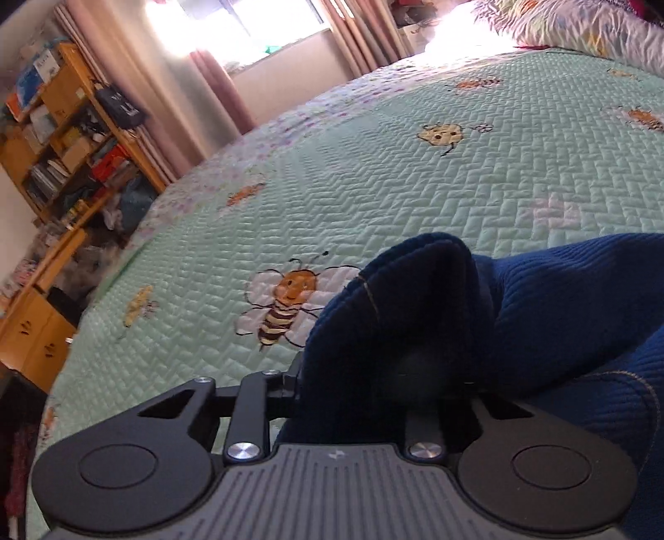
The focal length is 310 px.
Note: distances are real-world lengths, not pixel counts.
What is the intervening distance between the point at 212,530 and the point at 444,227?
0.911ft

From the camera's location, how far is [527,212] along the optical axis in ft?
0.76

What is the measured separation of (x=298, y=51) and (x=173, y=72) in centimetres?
93.6

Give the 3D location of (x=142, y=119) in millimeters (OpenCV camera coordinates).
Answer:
(-1357, -1175, 1627)

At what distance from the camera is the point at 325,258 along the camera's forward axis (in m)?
0.31

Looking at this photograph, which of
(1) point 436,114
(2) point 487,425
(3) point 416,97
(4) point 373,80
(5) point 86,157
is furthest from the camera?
(5) point 86,157

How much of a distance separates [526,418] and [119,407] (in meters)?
0.42

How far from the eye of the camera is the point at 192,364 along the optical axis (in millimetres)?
295

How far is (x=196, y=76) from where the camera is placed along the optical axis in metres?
1.64

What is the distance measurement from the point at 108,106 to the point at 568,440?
7.745ft

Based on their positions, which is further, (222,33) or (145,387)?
(222,33)

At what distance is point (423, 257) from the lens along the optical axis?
90mm

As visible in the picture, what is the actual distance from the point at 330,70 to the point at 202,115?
40.10 inches

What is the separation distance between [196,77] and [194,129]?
404 millimetres

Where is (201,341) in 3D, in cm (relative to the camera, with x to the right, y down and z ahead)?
(-14.8, 6.0, 31.6)

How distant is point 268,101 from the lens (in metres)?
1.97

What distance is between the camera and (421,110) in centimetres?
52.9

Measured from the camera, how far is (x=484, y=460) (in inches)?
2.21

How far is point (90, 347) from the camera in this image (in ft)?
1.54

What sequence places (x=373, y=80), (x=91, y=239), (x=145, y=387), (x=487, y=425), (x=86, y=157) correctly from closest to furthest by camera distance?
(x=487, y=425) < (x=145, y=387) < (x=373, y=80) < (x=86, y=157) < (x=91, y=239)

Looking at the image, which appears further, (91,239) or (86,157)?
(91,239)

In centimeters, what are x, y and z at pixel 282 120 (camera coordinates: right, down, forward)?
(-22.4, -69.6, 115.7)

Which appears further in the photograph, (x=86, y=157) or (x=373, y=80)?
(x=86, y=157)
